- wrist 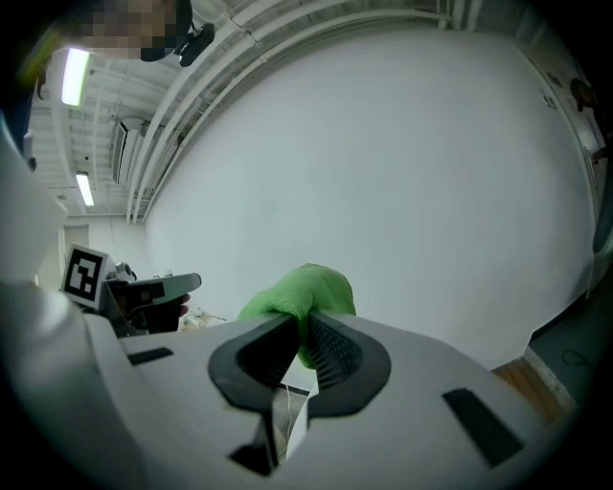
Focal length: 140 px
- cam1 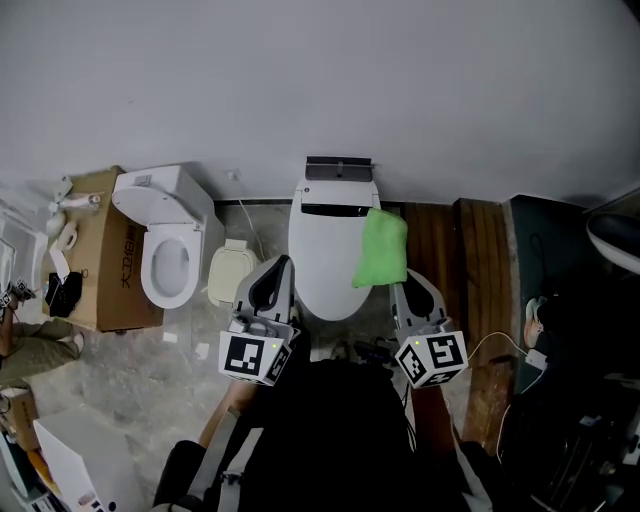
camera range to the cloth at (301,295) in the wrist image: 10.0 cm.
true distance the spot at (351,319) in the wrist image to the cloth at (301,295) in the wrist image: 3.9 cm.
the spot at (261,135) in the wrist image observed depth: 82.5 cm.
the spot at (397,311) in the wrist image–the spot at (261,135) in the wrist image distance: 128.5 cm.
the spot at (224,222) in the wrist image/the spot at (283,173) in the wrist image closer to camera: The spot at (283,173) in the wrist image.
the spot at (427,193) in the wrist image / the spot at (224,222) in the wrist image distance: 124.1 cm.
